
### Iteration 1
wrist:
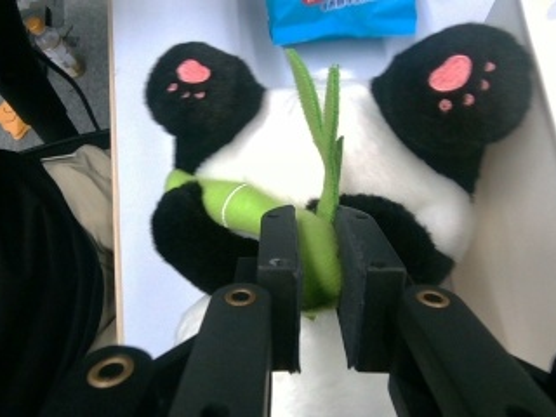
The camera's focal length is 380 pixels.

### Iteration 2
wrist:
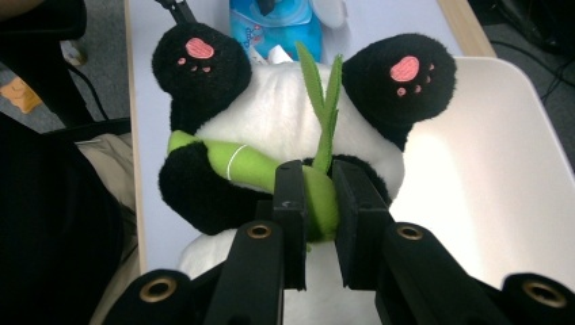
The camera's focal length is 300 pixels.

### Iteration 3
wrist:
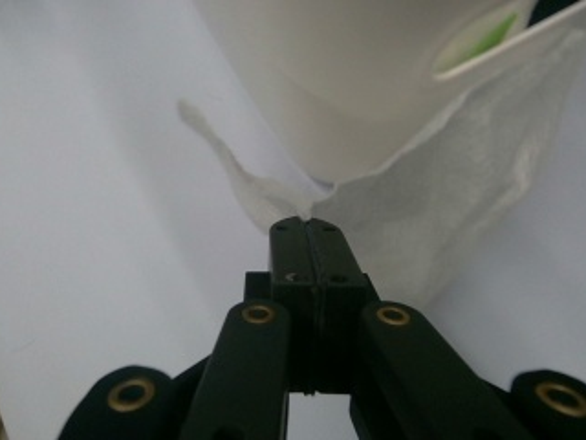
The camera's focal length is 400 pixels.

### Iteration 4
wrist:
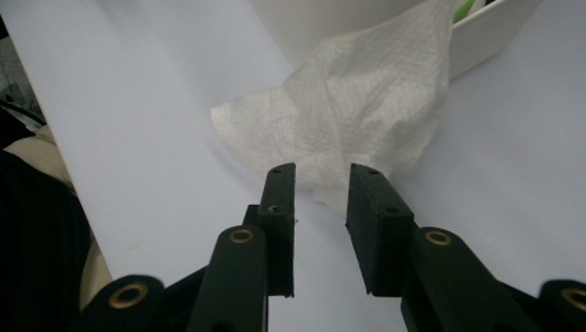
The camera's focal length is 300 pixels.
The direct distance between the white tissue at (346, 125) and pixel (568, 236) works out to 17 cm.
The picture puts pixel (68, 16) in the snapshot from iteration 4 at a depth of 35 cm.
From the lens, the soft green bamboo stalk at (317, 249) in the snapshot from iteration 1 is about 10 cm away.
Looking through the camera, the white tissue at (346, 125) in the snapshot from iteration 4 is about 15 cm away.
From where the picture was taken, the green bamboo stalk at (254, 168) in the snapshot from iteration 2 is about 13 cm away.
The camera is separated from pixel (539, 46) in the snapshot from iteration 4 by 24 cm.
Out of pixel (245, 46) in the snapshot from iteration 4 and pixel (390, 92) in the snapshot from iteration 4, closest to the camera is pixel (390, 92) in the snapshot from iteration 4.
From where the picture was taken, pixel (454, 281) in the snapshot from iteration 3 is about 21 cm away.
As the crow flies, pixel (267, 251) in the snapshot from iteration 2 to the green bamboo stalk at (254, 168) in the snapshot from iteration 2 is 7 cm.
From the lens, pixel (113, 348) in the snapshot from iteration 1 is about 6 cm away.
